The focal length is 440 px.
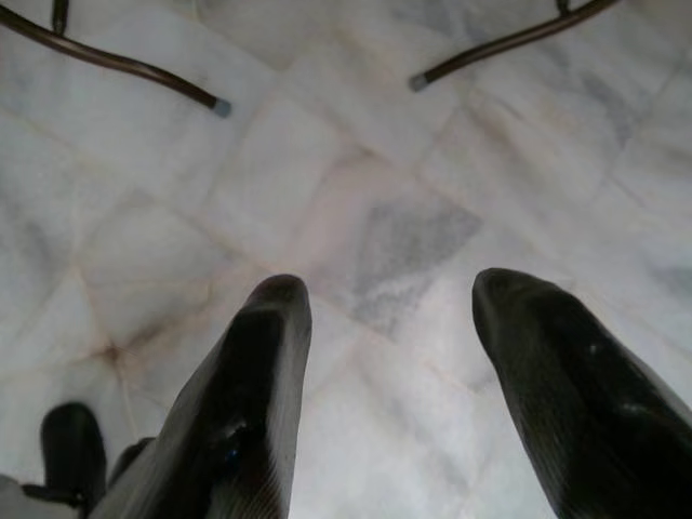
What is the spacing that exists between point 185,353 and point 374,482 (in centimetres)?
33.2

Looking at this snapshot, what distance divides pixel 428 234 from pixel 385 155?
6.00 inches

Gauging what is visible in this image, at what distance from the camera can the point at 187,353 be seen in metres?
0.635

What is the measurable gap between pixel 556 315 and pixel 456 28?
2.909 ft

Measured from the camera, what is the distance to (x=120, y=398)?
2.019 ft

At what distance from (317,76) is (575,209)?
1.701ft

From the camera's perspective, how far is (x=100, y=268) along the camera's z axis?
2.120 ft

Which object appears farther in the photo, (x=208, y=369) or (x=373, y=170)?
(x=373, y=170)

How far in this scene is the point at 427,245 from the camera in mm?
707

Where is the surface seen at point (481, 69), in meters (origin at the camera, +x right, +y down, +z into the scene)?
(0.248, -0.347, 0.803)

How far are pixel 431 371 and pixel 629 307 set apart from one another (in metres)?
0.382

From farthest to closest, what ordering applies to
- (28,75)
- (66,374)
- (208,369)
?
1. (28,75)
2. (66,374)
3. (208,369)

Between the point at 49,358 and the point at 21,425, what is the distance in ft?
0.302

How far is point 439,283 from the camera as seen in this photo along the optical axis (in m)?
0.696

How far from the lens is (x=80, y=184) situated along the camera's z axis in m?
0.669

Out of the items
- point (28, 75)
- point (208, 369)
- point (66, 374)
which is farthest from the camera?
point (28, 75)

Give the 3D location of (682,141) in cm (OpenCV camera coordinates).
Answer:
(63.7, -22.1, 82.6)

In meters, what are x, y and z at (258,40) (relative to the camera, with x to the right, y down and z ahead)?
(-0.161, -0.393, 0.786)

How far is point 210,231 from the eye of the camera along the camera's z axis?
0.673 meters

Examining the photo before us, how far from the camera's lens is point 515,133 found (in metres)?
0.783

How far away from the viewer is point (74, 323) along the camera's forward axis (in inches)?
24.71

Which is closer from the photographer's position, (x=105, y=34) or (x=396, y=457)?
(x=396, y=457)
